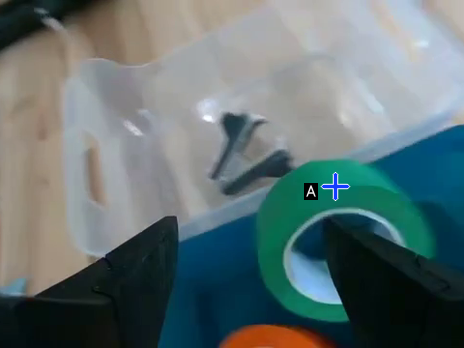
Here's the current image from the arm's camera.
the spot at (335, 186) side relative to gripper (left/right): right
